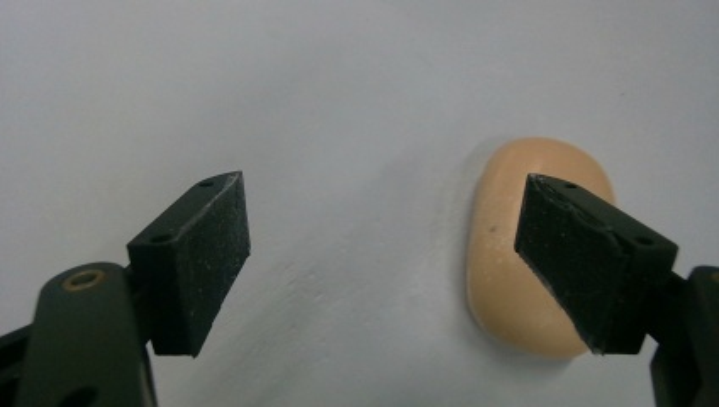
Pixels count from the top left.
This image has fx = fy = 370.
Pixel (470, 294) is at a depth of 6 in.
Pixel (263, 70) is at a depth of 8 in.
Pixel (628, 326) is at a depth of 3 in.
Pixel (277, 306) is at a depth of 6 in.
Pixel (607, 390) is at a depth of 6 in.
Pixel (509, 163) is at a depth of 6 in.
